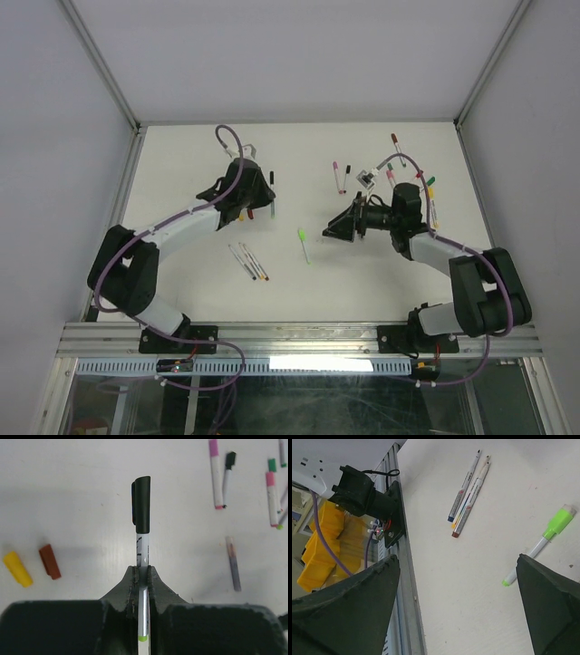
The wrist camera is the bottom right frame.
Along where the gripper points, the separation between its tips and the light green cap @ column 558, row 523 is 8.1 centimeters.
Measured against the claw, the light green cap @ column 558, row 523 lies right.
